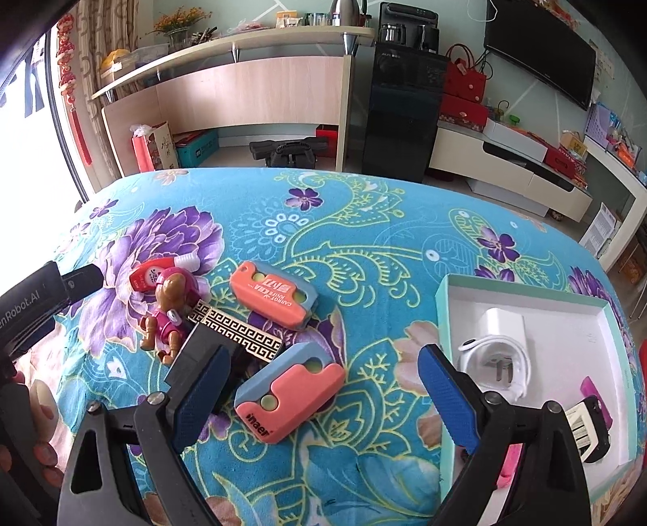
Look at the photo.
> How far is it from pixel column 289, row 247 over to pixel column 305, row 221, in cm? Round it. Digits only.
4
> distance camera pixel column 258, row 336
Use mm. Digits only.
167
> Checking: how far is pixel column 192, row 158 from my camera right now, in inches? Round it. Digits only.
48
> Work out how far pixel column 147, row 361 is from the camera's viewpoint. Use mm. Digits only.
156
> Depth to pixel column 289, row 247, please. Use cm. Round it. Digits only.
24
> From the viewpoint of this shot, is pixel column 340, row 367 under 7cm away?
No
